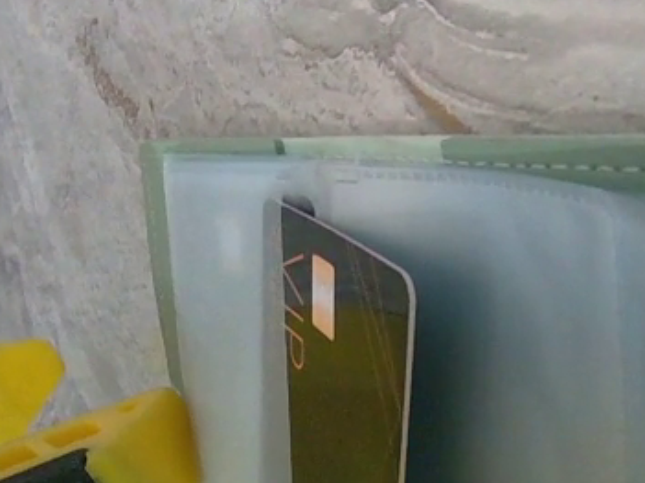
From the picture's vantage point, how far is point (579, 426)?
74 mm

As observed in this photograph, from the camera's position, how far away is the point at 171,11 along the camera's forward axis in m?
0.18

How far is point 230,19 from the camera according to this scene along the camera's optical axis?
155mm

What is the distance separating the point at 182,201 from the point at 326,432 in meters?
0.07

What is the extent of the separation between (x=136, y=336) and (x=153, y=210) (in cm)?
6.3

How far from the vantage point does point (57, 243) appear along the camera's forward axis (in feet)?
1.01

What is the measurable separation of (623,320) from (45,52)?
0.952 feet

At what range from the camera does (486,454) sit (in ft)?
0.29

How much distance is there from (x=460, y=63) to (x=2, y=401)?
0.664ft

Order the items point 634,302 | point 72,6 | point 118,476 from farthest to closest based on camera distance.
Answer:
point 72,6 > point 118,476 > point 634,302

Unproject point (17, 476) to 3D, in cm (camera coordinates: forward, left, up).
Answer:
(13.0, 5.4, -4.2)

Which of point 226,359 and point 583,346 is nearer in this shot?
point 583,346

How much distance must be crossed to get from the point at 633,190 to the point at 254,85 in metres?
0.09

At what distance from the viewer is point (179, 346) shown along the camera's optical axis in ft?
0.56

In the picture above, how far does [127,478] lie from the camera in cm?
13.8

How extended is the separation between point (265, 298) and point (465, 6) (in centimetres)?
6.5

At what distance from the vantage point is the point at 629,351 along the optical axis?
6.8 centimetres

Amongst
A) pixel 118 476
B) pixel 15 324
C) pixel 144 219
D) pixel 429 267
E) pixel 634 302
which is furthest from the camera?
pixel 15 324

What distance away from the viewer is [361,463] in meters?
0.10

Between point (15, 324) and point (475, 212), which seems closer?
point (475, 212)

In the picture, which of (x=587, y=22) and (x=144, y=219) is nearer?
(x=587, y=22)

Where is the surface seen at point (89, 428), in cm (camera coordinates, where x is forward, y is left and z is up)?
(15.1, 4.8, -3.9)

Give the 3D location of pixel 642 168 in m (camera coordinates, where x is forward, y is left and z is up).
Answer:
(0.070, -0.032, 0.007)
